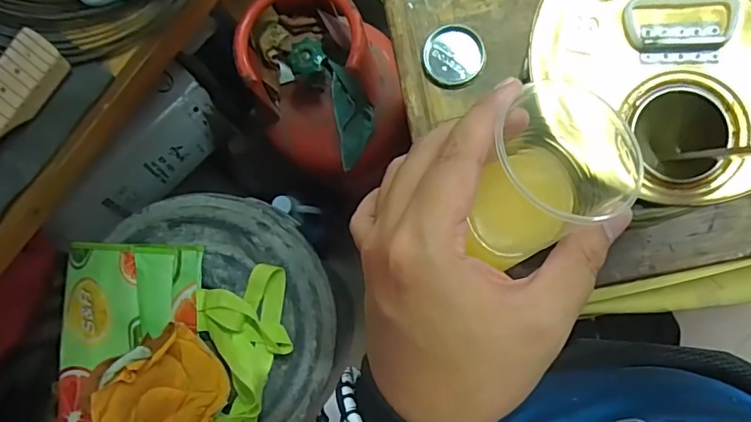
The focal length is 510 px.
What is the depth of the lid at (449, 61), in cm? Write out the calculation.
Endpoints: (420, 57), (486, 57)
Physical span ≈ 6.3 cm
Span in pixels = 486 − 420 = 66 px
Distance = focal length × physical span ÷ span in pixels = 510 × 6.3 ÷ 66 = 48.7 cm
